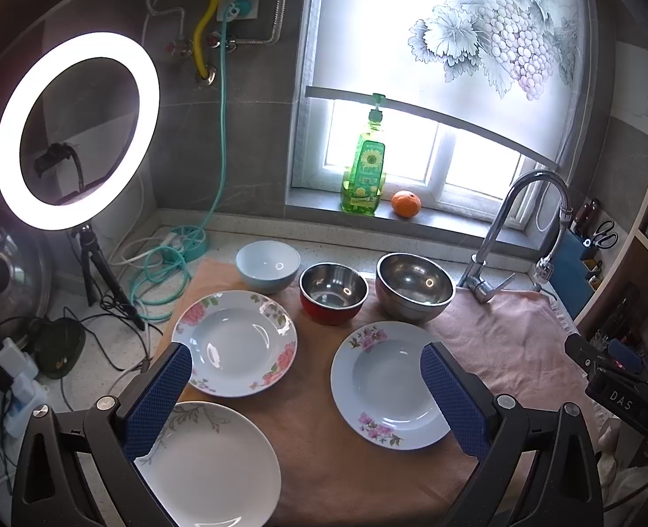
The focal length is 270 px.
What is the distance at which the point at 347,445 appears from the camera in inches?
11.24

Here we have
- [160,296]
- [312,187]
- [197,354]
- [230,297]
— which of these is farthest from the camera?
[312,187]

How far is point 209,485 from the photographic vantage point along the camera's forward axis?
214 mm

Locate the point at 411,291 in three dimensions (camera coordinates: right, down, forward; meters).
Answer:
(0.163, 0.052, 0.485)

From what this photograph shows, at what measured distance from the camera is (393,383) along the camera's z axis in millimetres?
358

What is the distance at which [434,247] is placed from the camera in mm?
677

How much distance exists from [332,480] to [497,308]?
487 mm

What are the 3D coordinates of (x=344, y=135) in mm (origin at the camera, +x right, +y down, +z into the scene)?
(56, -333, 657)

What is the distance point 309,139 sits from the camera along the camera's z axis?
0.647 meters

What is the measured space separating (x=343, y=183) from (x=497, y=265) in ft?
1.707

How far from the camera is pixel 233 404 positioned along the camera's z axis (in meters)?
0.306

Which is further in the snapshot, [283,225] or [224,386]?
[283,225]

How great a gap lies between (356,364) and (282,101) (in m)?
0.502

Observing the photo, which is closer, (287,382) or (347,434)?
(347,434)

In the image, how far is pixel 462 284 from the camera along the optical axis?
570 millimetres

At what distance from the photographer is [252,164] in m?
0.569

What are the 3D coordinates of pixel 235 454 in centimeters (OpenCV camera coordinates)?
(-10.1, 22.5, 25.1)

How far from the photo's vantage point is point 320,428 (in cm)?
30.0

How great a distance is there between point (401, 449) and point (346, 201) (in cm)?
52.2

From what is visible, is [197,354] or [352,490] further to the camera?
[197,354]

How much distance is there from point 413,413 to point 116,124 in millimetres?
732

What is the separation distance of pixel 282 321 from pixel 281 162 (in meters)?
0.354

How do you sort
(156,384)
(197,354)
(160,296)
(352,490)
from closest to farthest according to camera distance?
(156,384), (352,490), (197,354), (160,296)
